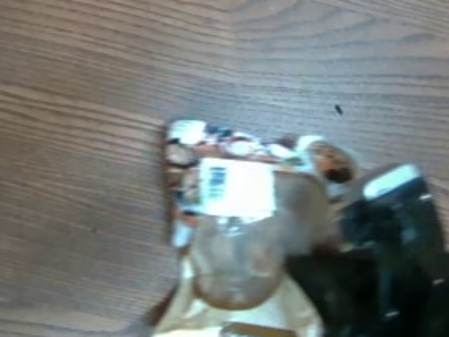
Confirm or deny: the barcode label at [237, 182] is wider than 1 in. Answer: yes
